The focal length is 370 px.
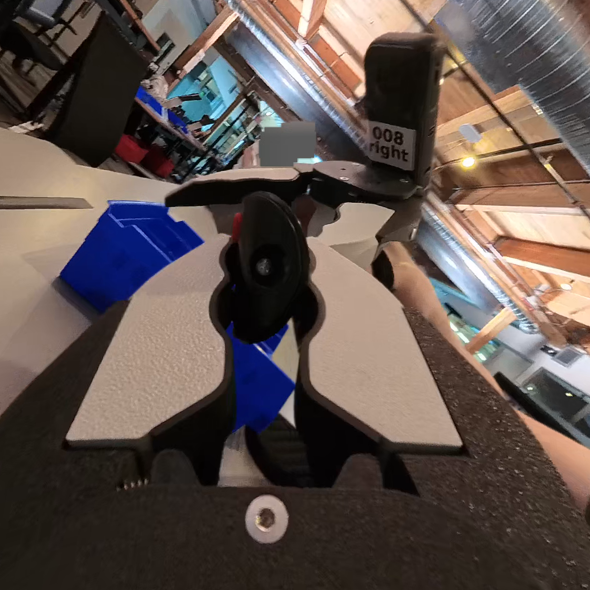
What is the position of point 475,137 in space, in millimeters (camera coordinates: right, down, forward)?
(1950, -1773, 4025)

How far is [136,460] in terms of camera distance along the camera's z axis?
0.206 ft

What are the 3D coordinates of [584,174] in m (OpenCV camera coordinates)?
(2.910, -1.271, 3.839)

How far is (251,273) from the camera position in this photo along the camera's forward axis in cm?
10.5

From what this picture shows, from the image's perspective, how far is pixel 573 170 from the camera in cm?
391.6

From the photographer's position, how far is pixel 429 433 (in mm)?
69

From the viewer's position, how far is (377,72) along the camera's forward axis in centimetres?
21.7

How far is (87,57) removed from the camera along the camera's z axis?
1.000 m

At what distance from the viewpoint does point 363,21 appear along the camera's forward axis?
4.497m

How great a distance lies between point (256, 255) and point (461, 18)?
2.950 m

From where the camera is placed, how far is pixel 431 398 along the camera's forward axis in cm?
7.5

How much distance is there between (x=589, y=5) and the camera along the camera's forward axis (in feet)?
8.351

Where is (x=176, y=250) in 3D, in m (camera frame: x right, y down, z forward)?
(-0.192, -0.076, 0.565)

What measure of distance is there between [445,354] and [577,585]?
40 millimetres

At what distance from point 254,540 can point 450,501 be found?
30 millimetres

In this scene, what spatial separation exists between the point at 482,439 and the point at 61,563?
0.066 metres
